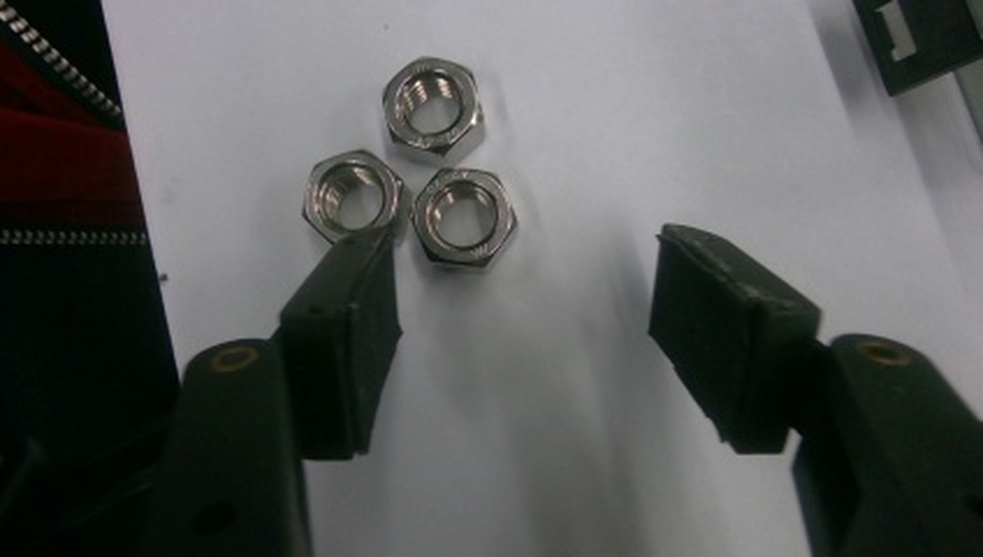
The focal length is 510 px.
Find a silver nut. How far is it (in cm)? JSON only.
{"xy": [432, 80], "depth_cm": 11.1}
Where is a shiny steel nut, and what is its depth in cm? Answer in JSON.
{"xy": [348, 170], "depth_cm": 11.1}
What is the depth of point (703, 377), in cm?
8.0
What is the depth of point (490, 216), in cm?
11.9
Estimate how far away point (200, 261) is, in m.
0.12
